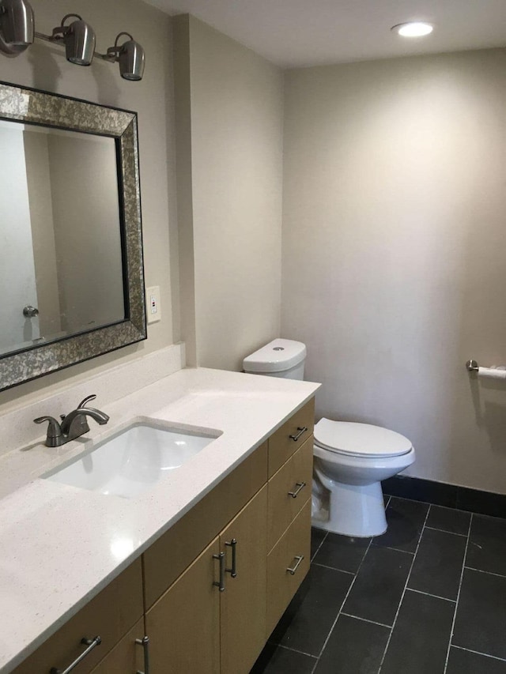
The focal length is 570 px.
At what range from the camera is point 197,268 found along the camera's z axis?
7.27ft

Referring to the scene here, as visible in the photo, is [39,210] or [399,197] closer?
[39,210]

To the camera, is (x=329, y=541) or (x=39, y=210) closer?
(x=39, y=210)

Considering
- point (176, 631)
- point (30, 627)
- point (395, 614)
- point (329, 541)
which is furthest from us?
point (329, 541)

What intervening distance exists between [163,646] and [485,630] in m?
1.37

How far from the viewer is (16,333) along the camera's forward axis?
1.51m

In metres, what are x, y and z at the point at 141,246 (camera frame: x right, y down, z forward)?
(-0.38, -0.31, 1.95)

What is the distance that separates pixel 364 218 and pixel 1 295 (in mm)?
1845

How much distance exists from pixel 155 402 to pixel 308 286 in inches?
52.4

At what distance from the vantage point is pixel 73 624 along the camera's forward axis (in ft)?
3.25

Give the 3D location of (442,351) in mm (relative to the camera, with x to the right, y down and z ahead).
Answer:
(913, 69, 2764)

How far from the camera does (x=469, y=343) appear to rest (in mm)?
2707

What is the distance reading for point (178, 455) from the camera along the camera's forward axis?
5.67ft

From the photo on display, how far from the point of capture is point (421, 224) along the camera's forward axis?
8.82 ft

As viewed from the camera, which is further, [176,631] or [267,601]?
[267,601]

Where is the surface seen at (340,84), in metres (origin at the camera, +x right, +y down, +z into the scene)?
(0.41, -1.20, 2.71)

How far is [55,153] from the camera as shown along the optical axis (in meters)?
1.58

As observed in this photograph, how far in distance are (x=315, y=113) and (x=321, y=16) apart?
2.60 ft

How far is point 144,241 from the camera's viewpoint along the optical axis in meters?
2.01

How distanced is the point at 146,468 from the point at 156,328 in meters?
0.59

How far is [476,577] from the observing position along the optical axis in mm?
2377

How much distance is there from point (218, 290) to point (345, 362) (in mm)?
916

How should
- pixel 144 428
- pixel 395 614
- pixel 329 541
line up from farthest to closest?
1. pixel 329 541
2. pixel 395 614
3. pixel 144 428
